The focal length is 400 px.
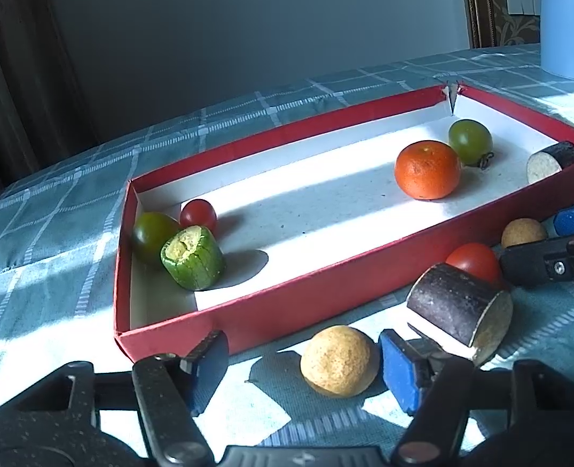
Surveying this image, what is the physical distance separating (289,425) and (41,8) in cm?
139.2

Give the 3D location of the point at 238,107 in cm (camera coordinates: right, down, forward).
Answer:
(-7.2, -18.4, 56.3)

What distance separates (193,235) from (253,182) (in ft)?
0.374

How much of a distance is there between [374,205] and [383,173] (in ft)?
0.153

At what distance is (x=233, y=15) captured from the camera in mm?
1034

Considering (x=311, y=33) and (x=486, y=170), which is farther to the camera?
(x=311, y=33)

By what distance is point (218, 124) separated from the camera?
0.489 metres

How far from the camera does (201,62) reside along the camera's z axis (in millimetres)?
1116

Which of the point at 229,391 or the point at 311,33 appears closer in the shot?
the point at 229,391

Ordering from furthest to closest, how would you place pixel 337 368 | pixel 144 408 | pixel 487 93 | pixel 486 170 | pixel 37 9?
pixel 37 9 > pixel 487 93 > pixel 486 170 > pixel 337 368 > pixel 144 408

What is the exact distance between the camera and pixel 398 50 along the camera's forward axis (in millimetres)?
1055

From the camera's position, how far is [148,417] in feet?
0.235

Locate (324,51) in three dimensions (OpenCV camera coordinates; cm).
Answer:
(10.7, -53.3, 108.1)

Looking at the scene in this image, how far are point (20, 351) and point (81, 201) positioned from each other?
0.746ft

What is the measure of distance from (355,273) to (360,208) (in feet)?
0.317

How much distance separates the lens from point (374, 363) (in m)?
0.142

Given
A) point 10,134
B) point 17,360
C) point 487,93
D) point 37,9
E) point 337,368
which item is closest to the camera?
point 337,368

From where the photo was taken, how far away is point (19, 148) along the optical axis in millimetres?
836

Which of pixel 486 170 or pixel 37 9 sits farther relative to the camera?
pixel 37 9

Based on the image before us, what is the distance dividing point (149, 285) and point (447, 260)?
0.560 ft

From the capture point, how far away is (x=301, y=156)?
0.337m

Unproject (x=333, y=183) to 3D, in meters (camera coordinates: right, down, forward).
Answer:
(0.035, -0.037, 0.294)

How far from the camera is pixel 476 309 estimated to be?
0.428ft
